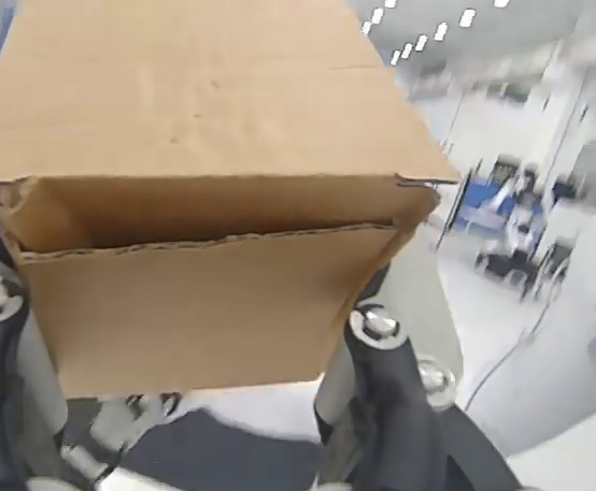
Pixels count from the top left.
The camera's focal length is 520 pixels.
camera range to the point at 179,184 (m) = 0.079
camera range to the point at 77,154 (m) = 0.076
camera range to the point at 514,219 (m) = 6.557
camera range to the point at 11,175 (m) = 0.071
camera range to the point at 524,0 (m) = 8.982
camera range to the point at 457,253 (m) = 6.982
